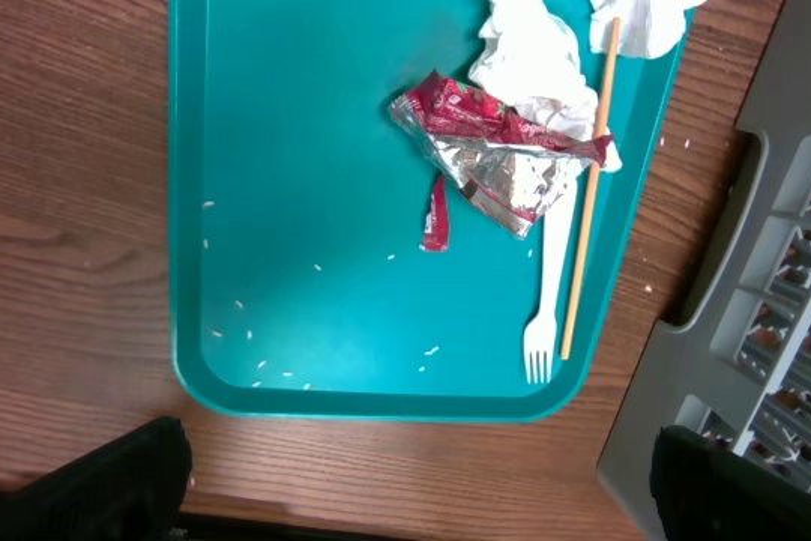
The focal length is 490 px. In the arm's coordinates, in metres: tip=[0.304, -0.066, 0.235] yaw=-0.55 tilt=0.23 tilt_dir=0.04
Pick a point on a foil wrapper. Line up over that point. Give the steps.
Foil wrapper: pixel (515, 167)
Where the gripper would land: (350, 206)
Error right in the picture ≈ 0.102 m
Error up in the picture ≈ 0.027 m
Picture right, in the arm's axes = (cos(yaw), sin(yaw)) = (cos(-0.55), sin(-0.55)) = (0.853, -0.523)
Picture up, in the arm's axes = (-sin(yaw), cos(yaw)) = (0.523, 0.853)
Move = error right · picture right + error up · picture up = 0.102 · (0.853, -0.523) + 0.027 · (0.523, 0.853) = (0.101, -0.030) m
Target = tip + move = (0.304, -0.066) + (0.101, -0.030) = (0.405, -0.096) m
Length of the move = √(0.101² + (-0.030)²) = 0.105 m
Already lined up (within 0.02 m)? 0.105 ≥ 0.02, so no
